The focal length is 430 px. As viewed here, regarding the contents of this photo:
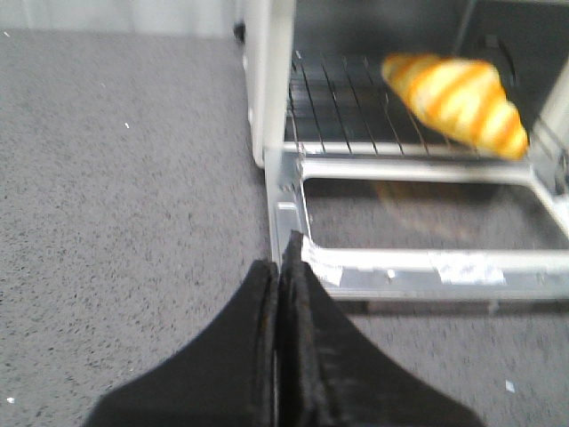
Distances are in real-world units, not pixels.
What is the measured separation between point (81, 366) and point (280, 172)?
0.688 feet

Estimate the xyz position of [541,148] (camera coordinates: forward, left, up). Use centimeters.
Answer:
(44.1, -25.7, 4.6)

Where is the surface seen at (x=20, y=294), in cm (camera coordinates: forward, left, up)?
(31.4, 18.9, -7.2)

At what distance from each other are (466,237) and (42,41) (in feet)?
2.068

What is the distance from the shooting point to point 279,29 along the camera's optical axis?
328mm

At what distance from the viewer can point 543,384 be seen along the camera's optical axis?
29.7cm

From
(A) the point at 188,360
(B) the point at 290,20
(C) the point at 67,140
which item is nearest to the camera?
(A) the point at 188,360

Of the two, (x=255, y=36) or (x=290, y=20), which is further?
(x=255, y=36)

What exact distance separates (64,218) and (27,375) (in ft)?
0.467

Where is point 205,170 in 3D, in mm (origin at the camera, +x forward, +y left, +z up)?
(445, 81, 24)

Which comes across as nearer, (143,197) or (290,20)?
(290,20)

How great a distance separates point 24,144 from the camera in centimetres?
45.1

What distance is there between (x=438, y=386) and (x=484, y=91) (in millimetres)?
237

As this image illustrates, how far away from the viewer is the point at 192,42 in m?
0.689

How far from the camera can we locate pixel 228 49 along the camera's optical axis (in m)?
0.681

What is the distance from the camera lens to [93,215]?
0.382m

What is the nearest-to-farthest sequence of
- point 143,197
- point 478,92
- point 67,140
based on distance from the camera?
point 478,92
point 143,197
point 67,140

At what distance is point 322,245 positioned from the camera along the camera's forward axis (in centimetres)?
37.8

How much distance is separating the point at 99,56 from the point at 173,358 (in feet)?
2.103

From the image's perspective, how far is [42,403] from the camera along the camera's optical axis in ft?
0.848

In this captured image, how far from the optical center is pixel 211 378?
63mm

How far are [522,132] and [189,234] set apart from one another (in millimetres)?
292

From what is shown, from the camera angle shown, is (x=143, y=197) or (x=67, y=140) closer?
(x=143, y=197)
